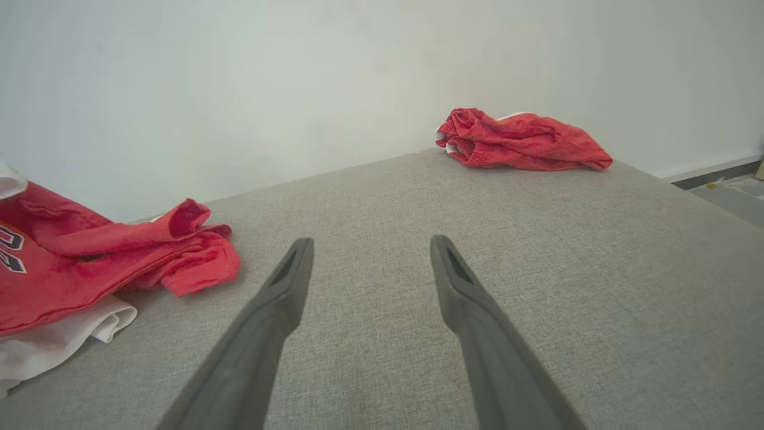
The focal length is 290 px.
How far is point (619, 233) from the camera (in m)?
0.228
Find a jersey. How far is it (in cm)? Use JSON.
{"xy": [71, 262], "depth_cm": 23.3}
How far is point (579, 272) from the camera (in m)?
0.203
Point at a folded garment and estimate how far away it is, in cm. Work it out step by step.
Location: (520, 140)
Edges: (435, 134), (602, 148)
Span in the image = √((602 − 435)² + (148 − 134)²) = 168 px
True span ≈ 19.7 cm
Depth = focal length × true span / span in the image = 290 × 19.7 / 168 = 34.0 cm
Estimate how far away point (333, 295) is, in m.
0.218
